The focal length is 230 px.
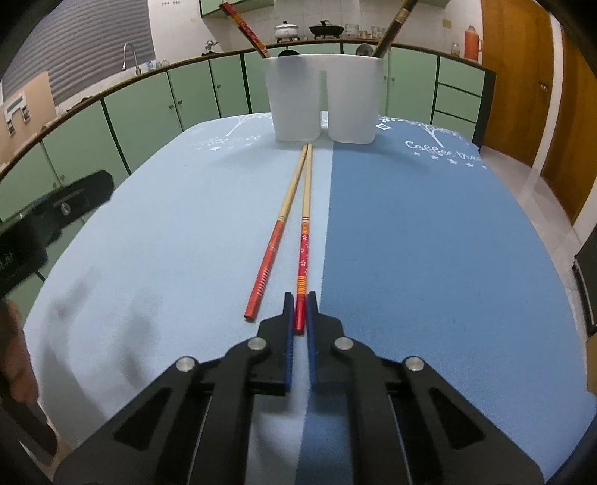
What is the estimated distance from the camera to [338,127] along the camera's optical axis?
0.271 meters

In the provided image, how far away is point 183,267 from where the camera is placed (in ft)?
0.508

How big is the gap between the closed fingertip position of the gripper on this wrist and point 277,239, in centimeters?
5.4

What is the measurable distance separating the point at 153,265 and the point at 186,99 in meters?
1.666

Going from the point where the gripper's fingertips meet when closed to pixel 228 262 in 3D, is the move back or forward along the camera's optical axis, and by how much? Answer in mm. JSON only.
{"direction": "forward", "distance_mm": 26}

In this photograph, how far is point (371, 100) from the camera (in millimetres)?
233

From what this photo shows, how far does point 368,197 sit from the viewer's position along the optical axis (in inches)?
7.71

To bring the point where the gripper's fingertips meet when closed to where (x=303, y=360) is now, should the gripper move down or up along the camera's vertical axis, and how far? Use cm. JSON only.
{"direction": "down", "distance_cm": 2.3}

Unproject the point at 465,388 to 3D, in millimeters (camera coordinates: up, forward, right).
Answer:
(-79, 81, 91)

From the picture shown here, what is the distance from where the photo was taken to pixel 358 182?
0.699ft

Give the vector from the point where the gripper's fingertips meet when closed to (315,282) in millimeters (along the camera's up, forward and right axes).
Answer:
(13, 10, 9)

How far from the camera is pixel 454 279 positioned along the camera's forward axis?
13.0 cm

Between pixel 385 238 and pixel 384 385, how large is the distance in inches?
4.73

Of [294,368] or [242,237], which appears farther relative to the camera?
[242,237]

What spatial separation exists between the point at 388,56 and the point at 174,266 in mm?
1856

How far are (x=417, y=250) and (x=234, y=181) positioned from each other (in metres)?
0.188

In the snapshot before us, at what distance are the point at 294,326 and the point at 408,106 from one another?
1873 millimetres

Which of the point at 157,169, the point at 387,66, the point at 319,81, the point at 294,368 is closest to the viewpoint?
the point at 294,368

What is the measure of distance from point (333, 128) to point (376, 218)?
16.9cm

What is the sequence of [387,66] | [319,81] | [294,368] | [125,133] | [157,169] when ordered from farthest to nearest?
[387,66]
[125,133]
[157,169]
[319,81]
[294,368]

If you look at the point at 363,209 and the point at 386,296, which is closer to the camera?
the point at 386,296

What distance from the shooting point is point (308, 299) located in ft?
0.384

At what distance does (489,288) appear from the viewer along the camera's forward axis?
0.120 metres

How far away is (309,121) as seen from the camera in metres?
0.273

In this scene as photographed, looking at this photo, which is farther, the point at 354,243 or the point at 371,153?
the point at 371,153

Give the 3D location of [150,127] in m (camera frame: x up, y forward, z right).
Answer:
(0.754, 1.098, -0.959)

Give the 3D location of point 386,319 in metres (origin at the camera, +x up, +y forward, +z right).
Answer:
(-0.043, 0.118, 0.049)
